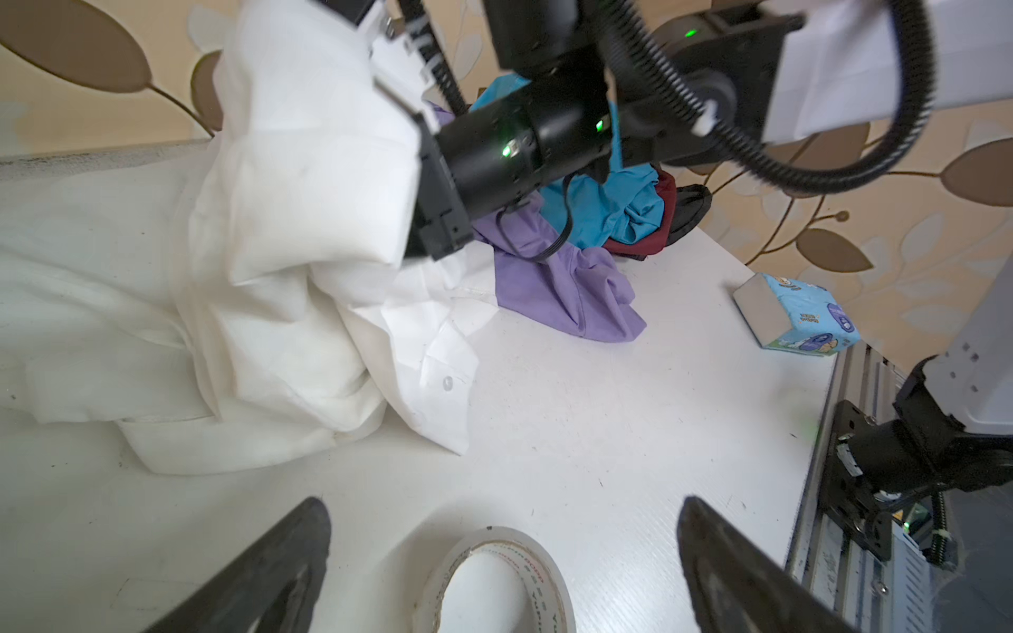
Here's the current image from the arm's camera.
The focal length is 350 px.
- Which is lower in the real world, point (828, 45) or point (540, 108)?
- It's point (540, 108).
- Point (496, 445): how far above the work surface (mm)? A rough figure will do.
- Its height is 0 mm.
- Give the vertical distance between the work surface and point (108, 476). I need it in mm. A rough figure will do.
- Its height is 0 mm.
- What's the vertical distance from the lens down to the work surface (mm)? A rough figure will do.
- It's 288 mm up.
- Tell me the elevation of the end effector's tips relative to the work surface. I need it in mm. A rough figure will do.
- The drop is 188 mm.
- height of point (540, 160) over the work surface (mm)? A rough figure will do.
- It's 197 mm up.
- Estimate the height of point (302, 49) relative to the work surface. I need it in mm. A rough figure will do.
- It's 232 mm up.
